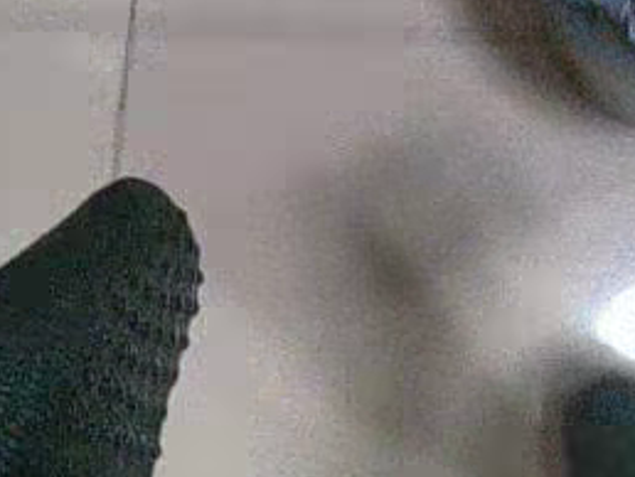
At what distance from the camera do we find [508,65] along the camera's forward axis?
23.90 inches

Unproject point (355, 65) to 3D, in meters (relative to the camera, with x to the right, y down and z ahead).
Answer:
(0.025, -0.111, 0.629)

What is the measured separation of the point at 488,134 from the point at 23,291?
0.55 m

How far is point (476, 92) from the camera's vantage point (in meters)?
0.61

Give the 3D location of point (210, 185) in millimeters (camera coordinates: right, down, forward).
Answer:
(-68, -35, 649)

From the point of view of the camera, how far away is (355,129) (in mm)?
629

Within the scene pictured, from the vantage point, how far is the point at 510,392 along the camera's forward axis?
607mm

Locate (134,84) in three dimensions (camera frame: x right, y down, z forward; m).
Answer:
(-0.120, -0.102, 0.663)

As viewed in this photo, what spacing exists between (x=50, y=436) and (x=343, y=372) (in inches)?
22.15

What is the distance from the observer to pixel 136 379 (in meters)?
0.09

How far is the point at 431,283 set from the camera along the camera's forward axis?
62.1 cm

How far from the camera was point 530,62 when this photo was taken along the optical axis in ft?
1.98

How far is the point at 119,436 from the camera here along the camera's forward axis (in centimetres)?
8.4

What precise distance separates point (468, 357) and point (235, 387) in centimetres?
14.8

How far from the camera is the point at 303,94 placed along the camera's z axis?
2.090 ft
